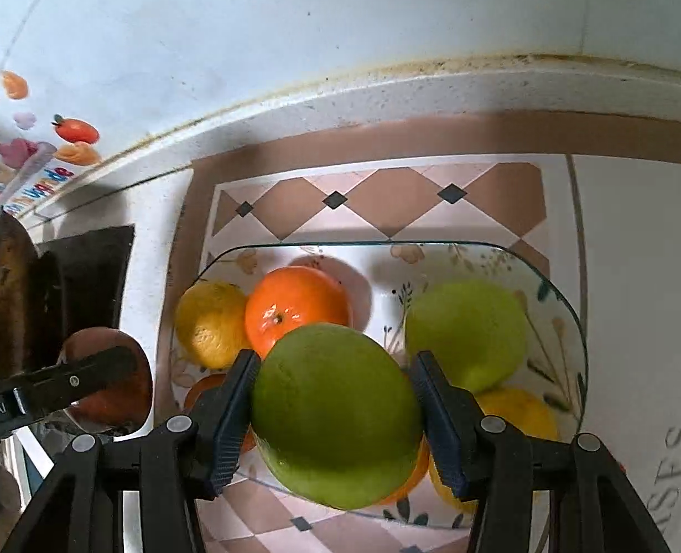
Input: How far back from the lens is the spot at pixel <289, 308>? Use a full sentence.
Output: The distance between the lens and the spot at pixel <289, 308> is 17.3 centimetres.
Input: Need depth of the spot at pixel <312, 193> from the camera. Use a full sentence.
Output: The spot at pixel <312, 193> sits 24.8 centimetres from the camera.
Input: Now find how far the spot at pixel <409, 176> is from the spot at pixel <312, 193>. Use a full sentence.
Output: A straight line from the spot at pixel <312, 193> to the spot at pixel <409, 176> would be 7.3 centimetres long.
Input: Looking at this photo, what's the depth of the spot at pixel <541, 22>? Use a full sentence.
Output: Seen from the camera, the spot at pixel <541, 22> lies at a depth of 12.6 centimetres.
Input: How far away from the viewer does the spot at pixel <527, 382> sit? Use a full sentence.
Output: From the lens, the spot at pixel <527, 382> is about 15.8 centimetres away.
